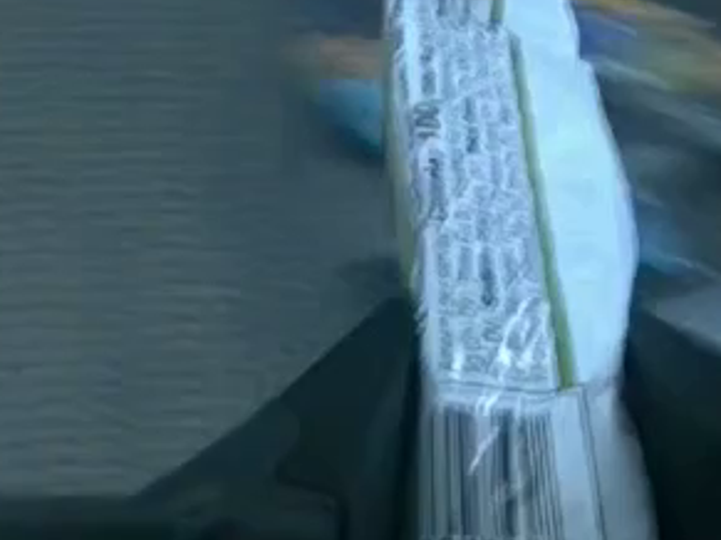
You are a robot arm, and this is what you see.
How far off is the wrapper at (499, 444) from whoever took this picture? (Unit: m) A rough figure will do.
0.08 metres
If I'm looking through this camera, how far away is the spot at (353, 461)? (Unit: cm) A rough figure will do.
6 centimetres
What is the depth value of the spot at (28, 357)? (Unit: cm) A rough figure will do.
23 centimetres
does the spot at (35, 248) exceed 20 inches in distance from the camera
Nope
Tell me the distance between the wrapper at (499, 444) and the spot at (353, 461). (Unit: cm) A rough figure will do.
2 centimetres
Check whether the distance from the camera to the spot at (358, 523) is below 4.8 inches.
Yep
